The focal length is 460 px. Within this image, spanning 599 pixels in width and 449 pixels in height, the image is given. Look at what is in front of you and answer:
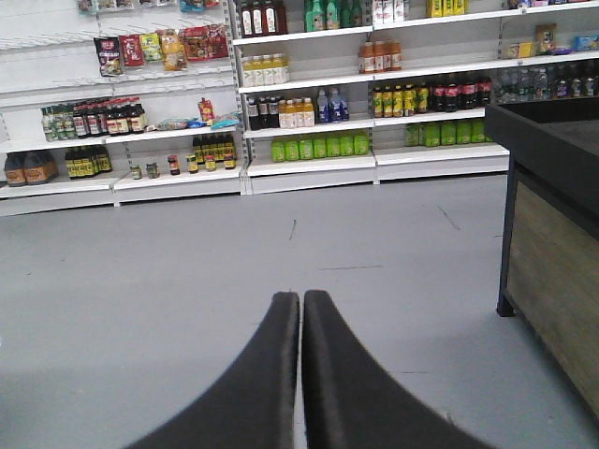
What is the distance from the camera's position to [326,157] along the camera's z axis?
129.49 inches

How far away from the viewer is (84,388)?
149.8cm

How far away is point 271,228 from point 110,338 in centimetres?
107.5

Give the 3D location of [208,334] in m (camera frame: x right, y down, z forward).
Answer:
(-0.330, 0.457, 1.709)

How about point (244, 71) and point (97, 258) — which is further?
point (244, 71)

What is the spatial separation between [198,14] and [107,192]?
1.372 meters

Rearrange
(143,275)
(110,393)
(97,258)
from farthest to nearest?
1. (97,258)
2. (143,275)
3. (110,393)

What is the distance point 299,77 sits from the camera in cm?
326.4

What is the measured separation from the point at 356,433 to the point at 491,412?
1.391 m

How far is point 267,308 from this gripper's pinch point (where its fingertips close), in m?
1.755

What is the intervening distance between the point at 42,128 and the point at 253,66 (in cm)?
168.8

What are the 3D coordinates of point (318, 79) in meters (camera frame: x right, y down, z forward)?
(0.142, -0.912, 3.208)

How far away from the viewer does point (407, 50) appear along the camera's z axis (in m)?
3.177

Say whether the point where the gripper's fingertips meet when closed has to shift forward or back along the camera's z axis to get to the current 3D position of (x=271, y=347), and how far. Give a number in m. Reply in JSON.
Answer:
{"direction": "back", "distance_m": 0.033}

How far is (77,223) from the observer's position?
3.002 meters

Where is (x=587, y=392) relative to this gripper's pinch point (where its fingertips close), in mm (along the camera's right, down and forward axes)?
(687, 403, 987)

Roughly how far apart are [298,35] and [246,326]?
1924 mm

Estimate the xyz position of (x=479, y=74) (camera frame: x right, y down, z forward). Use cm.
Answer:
(122.7, -92.3, 315.0)

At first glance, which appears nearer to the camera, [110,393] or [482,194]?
[110,393]

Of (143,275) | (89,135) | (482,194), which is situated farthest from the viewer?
(89,135)

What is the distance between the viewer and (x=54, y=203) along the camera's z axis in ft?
10.726

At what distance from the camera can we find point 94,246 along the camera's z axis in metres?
2.611

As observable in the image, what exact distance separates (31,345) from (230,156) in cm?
185.4

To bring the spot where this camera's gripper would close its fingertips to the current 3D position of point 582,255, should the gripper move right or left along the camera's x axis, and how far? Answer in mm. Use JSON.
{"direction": "right", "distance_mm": 667}

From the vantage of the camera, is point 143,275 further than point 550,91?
No

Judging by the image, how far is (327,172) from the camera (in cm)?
312.5

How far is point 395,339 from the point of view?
5.165ft
